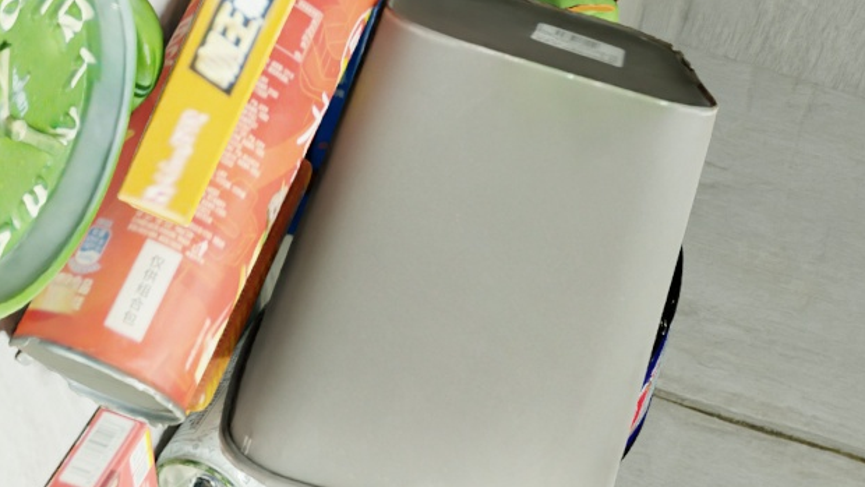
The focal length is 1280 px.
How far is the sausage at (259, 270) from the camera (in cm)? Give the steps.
Edges: (309, 162), (196, 410)
True size ≈ 14.5 cm
Size in the image = √((309 − 196)² + (410 − 162)²) = 273 px
Distance from the camera = focal length × true size / size in the image = 1280 × 14.5 / 273 = 68.0 cm
